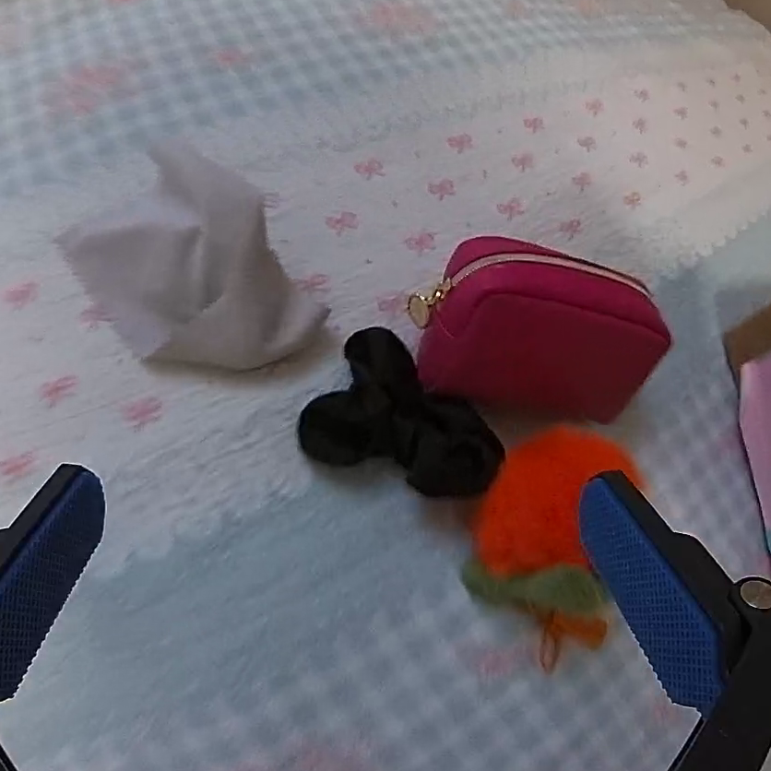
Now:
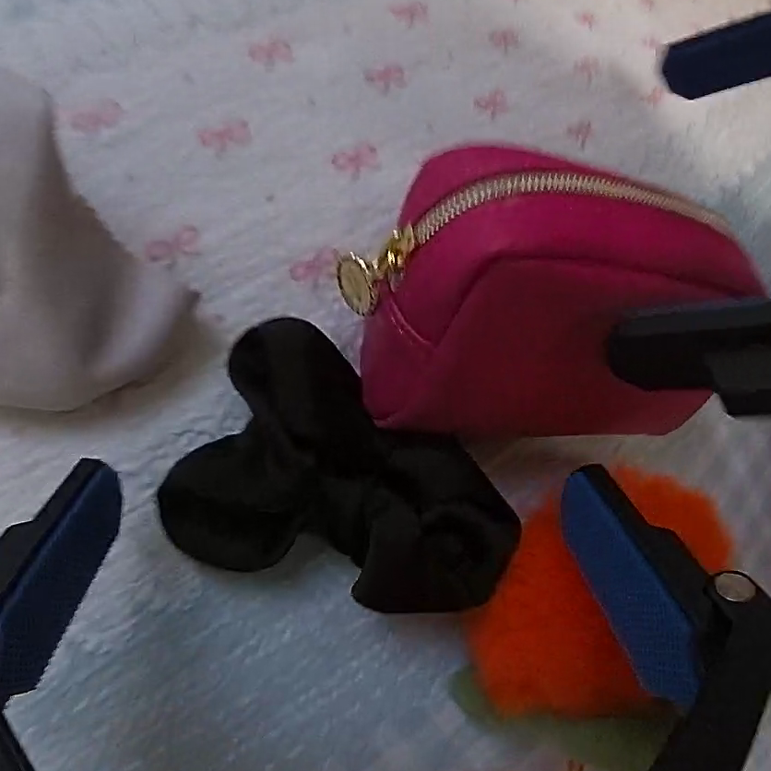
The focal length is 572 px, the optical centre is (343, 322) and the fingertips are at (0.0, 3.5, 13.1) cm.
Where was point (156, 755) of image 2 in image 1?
[267, 595]
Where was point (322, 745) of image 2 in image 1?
[375, 600]
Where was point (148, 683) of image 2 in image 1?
[271, 542]
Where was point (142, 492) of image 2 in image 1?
[285, 422]
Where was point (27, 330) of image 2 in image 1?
[230, 322]
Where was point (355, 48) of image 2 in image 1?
[423, 167]
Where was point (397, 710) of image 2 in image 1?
[426, 582]
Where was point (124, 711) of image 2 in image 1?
[252, 561]
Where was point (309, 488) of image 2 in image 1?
[385, 420]
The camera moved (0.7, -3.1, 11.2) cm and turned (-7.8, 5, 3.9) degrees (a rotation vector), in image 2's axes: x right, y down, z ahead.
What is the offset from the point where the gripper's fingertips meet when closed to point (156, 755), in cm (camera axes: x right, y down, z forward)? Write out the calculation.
In image 1: (267, 595)
Lens distortion: too large to triangulate
Depth by eye ~ 11.5 cm
Right of the camera ~ -5.0 cm
Down from the camera ~ 11.7 cm
From the fingertips = (right, down, depth) - fingertips = (-5.0, 11.7, 11.5) - (0.0, 3.5, 13.1) = (-5.0, 8.2, -1.6) cm
Between the fingers? no
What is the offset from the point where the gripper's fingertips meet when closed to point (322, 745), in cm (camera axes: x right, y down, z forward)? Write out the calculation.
In image 1: (375, 600)
Lens distortion: too large to triangulate
Depth by eye ~ 12.6 cm
Right of the camera ~ -0.6 cm
Down from the camera ~ 11.7 cm
From the fingertips = (right, down, depth) - fingertips = (-0.6, 11.7, 12.6) - (0.0, 3.5, 13.1) = (-0.6, 8.2, -0.5) cm
Between the fingers? no
